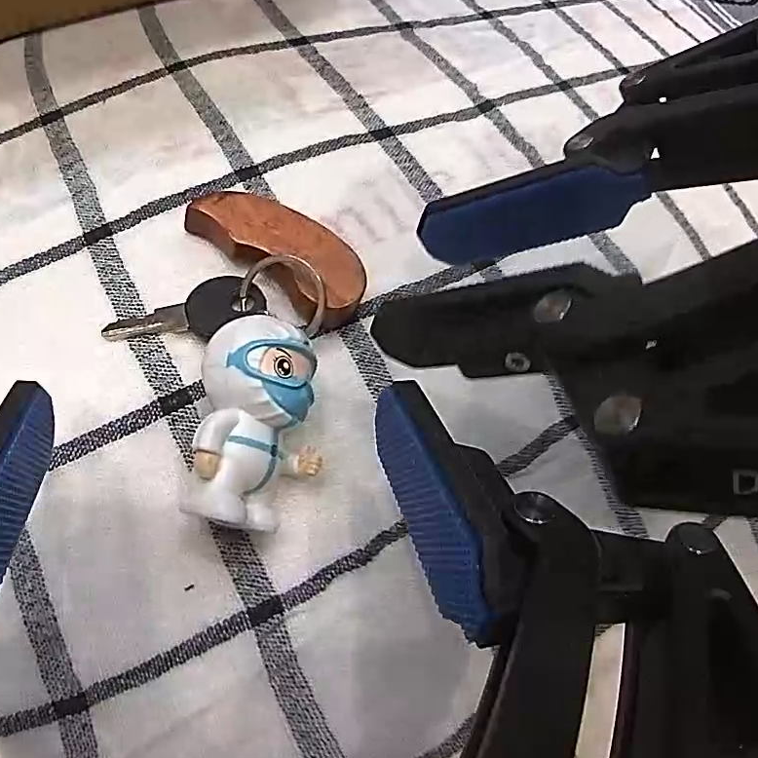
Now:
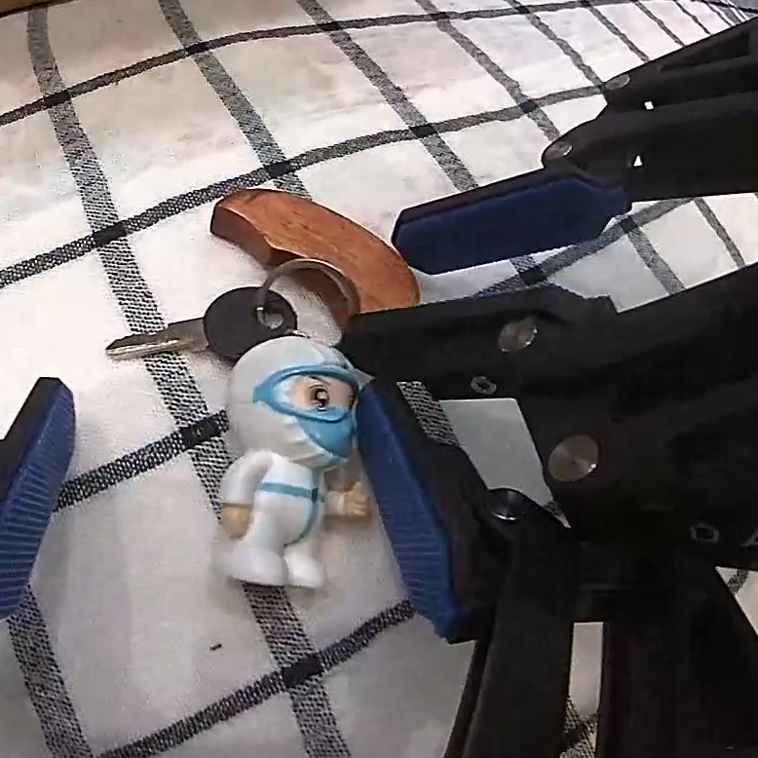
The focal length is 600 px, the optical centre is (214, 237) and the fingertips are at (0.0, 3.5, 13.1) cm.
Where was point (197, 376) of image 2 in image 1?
[174, 353]
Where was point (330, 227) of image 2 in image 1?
[288, 223]
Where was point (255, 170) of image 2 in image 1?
[226, 174]
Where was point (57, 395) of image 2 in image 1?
[34, 397]
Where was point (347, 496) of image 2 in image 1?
[301, 456]
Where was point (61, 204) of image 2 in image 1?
[56, 209]
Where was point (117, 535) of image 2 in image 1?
[104, 490]
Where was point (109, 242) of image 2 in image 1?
[98, 241]
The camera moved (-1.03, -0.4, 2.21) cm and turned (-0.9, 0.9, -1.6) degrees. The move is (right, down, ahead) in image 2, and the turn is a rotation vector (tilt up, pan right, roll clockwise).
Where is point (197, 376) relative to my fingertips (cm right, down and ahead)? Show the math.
Match in image 1: (174, 353)
Lens distortion: small
Corrected for the turn = (174, 353) rotated by (0.9, -0.9, 1.6) degrees = (162, 342)
Parallax in x = 162 - 197 = -35 px
Pixels from centre = 162 - 214 = -52 px
Depth = (focal length × move right - pixels from centre × move ahead) / parallax = (600 × (-1.03) - (-52) × 2.21) / (-35) = (-618 - (-114.92)) / (-35) = -503.08 / (-35) = 14.4 cm
Right of the camera = (x - centre x) × depth / focal length = (197 - 214) × 14.4 / 600 = -0.4 cm
Down from the camera = (y - centre y) × depth / focal length = (376 - 237) × 14.4 / 600 = 3.3 cm
Offset = (right, down, depth) - fingertips = (-0.4, 3.3, 14.4) - (0.0, 3.5, 13.1) = (-0.4, -0.2, 1.3) cm
Would closing now pinch that exact spot? maybe
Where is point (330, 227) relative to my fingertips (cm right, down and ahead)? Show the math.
Match in image 1: (288, 223)
Lens distortion: small
Corrected for the turn = (288, 223) rotated by (0.9, -0.9, 1.6) degrees = (279, 216)
Parallax in x = 279 - 330 = -51 px
Pixels from centre = 279 - 214 = 65 px
Depth = (focal length × move right - pixels from centre × move ahead) / parallax = (600 × (-1.03) - 65 × 2.21) / (-51) = (-618 - 143.65) / (-51) = -761.65 / (-51) = 14.9 cm
Right of the camera = (x - centre x) × depth / focal length = (330 - 214) × 14.9 / 600 = 2.9 cm
Down from the camera = (y - centre y) × depth / focal length = (227 - 237) × 14.9 / 600 = -0.2 cm
Offset = (right, down, depth) - fingertips = (2.9, -0.2, 14.9) - (0.0, 3.5, 13.1) = (2.9, -3.7, 1.8) cm
Would closing now pinch that exact spot? no
